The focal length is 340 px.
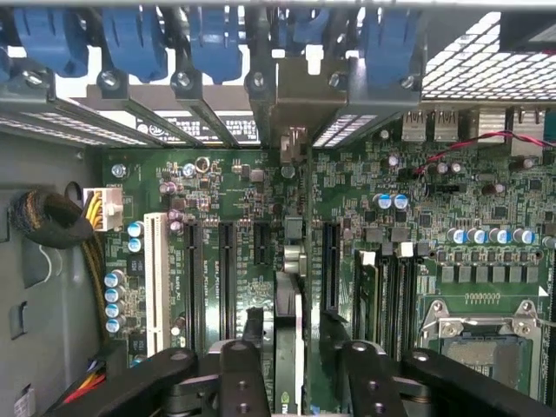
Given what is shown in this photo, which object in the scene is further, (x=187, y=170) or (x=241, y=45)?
(x=187, y=170)

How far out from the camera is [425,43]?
9.0 cm

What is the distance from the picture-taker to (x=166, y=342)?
200mm

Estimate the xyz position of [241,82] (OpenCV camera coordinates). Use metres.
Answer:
(-0.010, -0.035, 0.092)

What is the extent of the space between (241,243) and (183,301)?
0.050 metres

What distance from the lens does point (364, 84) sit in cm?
9.3

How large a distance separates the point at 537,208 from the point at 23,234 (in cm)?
27.3

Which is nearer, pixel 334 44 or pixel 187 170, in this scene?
pixel 334 44

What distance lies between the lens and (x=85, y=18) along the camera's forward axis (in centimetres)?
8.4

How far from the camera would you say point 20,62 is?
0.294 feet

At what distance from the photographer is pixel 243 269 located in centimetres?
20.6

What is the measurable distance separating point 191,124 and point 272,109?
0.050 meters

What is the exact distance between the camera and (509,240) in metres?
0.204

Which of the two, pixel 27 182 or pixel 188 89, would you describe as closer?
pixel 188 89

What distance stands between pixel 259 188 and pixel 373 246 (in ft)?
0.253

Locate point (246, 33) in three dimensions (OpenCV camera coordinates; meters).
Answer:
(-0.008, -0.047, 0.088)

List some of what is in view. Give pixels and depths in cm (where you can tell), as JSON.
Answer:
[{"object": "gpu", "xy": [291, 300]}, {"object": "CPU socket", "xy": [473, 334], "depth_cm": 20.8}]

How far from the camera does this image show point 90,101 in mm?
102
